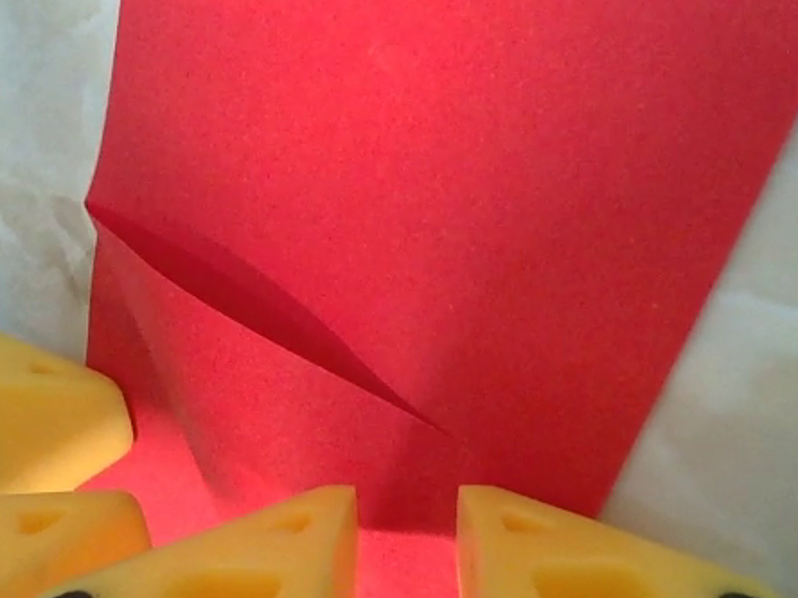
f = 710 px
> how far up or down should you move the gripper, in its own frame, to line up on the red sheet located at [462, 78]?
up by 5 centimeters
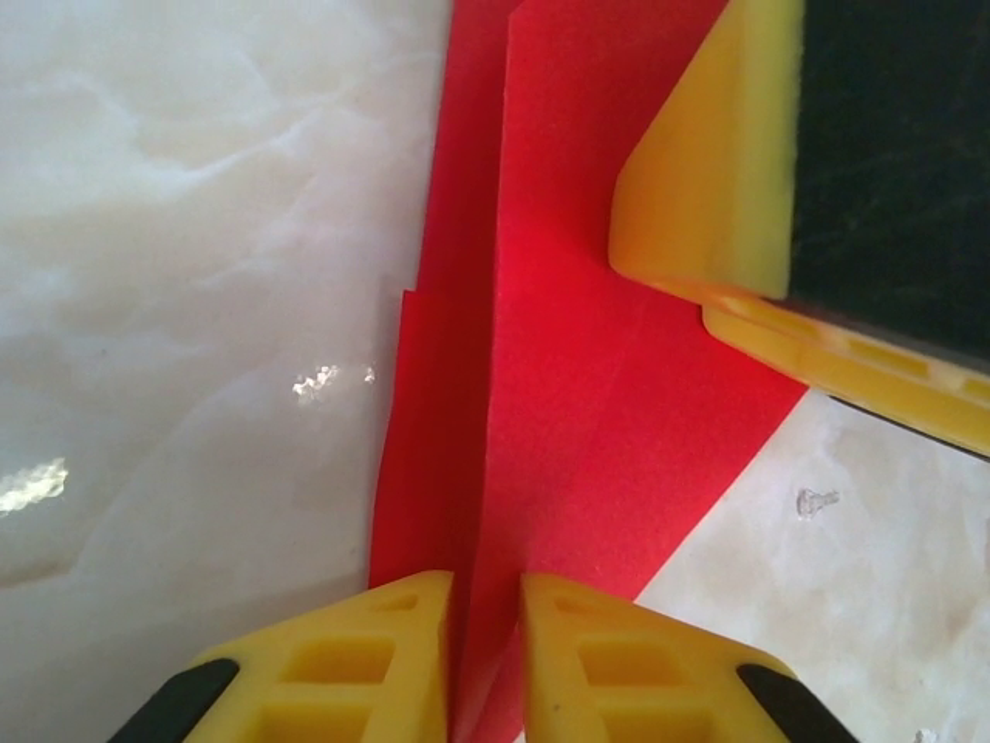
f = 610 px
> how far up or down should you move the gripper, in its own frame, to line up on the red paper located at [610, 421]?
up by 2 centimeters
